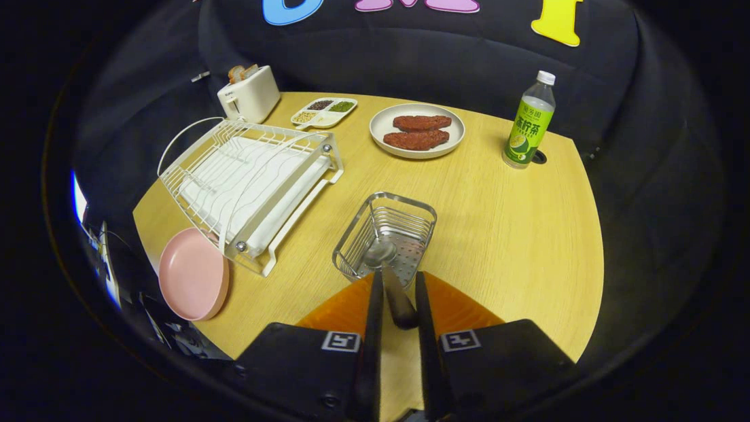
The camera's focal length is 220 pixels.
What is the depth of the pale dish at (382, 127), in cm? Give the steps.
Real size ≈ 20.3 cm
Edges: (370, 131), (465, 131)
Size in the image = 465 - 370 = 95 px
Distance from the camera = focal length · real size / size in the image = 220 · 20.3 / 95 = 47.0 cm
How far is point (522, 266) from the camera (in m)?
0.265
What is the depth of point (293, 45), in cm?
56.6
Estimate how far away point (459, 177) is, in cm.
38.3
